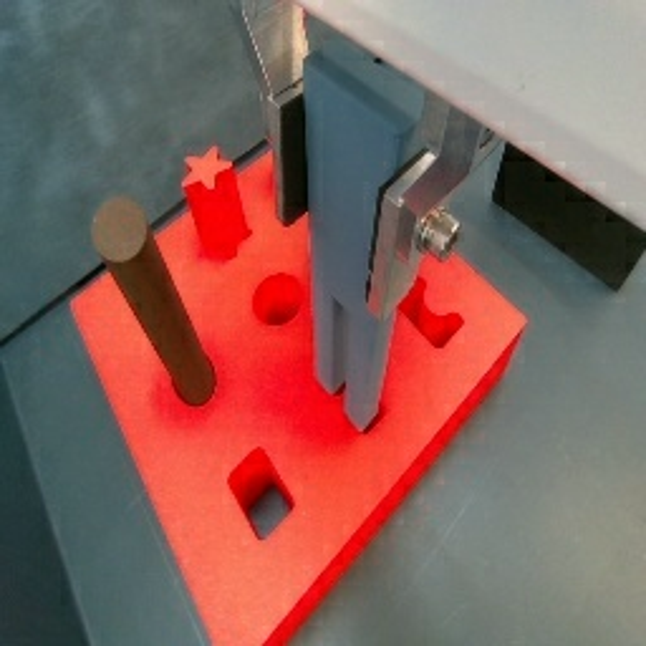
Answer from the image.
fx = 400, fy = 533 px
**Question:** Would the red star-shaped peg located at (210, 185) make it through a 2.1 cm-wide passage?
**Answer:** Nope.

